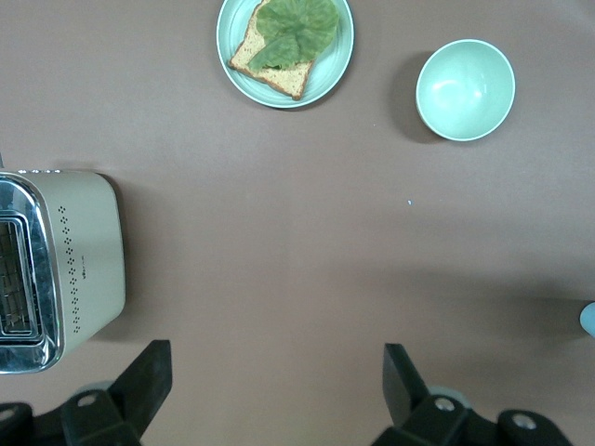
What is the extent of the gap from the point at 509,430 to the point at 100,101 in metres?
0.65

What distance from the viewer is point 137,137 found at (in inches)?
22.46

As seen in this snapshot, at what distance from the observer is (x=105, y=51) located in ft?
1.81

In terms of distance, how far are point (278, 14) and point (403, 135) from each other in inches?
10.05

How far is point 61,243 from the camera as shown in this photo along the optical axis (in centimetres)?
44.4

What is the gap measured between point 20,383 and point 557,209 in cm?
96.8

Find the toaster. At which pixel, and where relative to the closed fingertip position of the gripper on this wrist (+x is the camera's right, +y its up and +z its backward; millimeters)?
[65, 260], offset (-285, 20, -285)

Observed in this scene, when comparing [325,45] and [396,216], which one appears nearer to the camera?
[325,45]

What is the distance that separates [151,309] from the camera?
0.62m

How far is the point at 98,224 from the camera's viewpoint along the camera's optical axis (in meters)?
0.52

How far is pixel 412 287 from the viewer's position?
59.7 centimetres

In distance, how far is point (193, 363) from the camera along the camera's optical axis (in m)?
0.63

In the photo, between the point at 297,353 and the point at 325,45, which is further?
the point at 297,353

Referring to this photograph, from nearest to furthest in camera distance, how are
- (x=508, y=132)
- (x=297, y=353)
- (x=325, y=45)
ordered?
(x=325, y=45) < (x=508, y=132) < (x=297, y=353)

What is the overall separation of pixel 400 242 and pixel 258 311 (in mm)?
263

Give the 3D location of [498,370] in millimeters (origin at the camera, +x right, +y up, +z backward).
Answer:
(342, -247, -615)

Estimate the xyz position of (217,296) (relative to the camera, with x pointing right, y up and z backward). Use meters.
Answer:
(-0.141, -0.118, -0.609)

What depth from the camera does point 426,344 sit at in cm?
61.2
